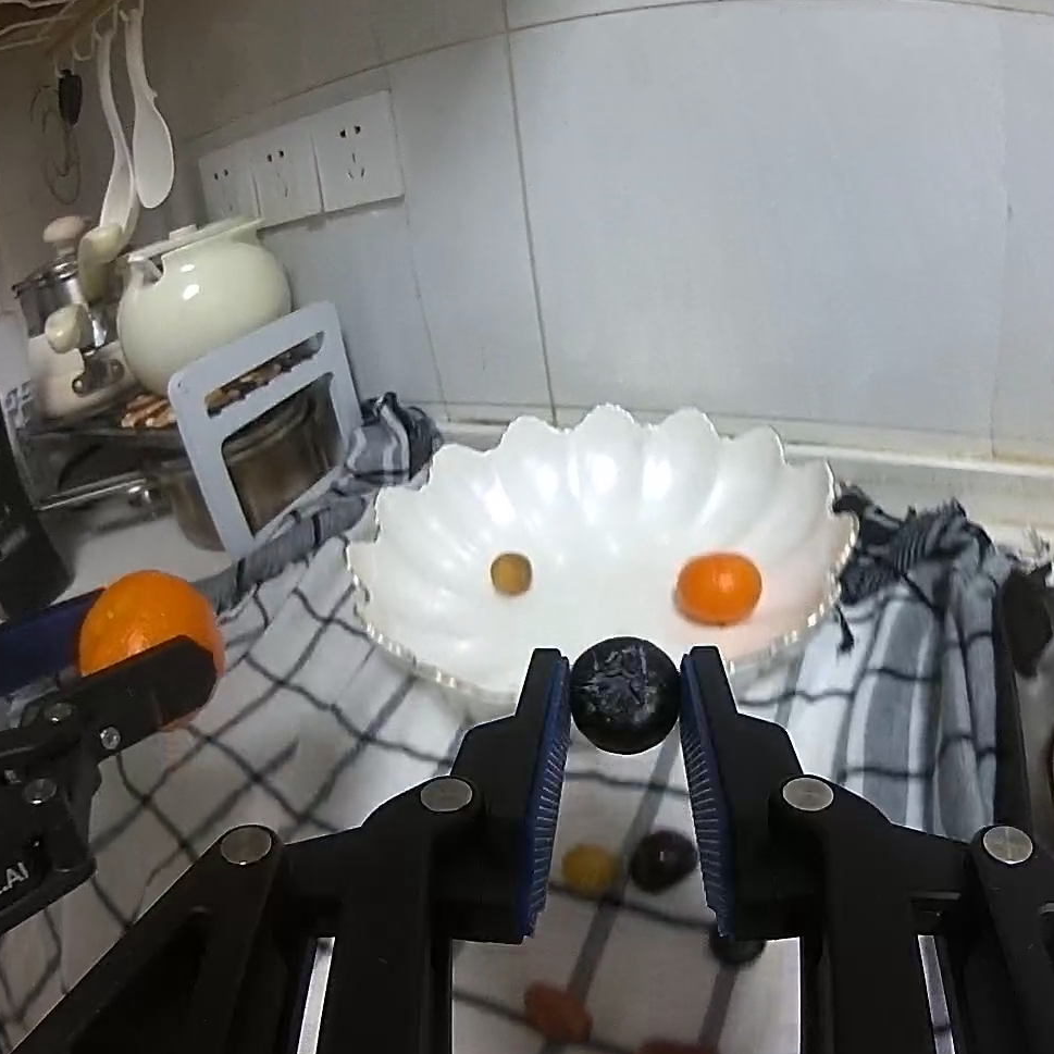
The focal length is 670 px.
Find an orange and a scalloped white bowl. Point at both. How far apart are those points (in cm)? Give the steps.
Orange: pixel (719, 590), depth ≈ 35.5 cm
Scalloped white bowl: pixel (610, 500), depth ≈ 47.6 cm
Offset in the image plane ≈ 7.6 cm
Depth offset = 47.6 − 35.5 = 12.1 cm
Straight-line distance = √(offset in the image plane² + depth offset²) = √(7.6² + 12.1²) = 14.3 cm
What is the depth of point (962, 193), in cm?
35.8
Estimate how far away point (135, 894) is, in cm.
21.9
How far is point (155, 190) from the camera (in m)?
0.422
